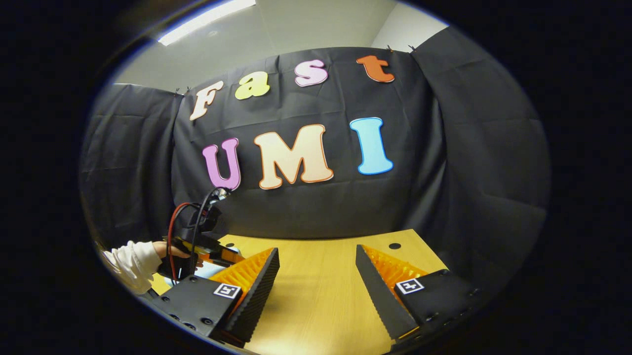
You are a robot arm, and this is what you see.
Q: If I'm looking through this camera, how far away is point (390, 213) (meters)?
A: 0.727 meters or so.
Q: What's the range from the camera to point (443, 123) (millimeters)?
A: 652 millimeters, roughly.
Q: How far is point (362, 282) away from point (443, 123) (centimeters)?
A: About 101.9 centimeters, straight-line.
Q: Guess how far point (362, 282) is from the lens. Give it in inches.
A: The camera is 16.4 inches from point (362, 282).
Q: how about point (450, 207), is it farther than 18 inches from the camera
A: yep
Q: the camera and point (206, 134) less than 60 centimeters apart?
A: nope
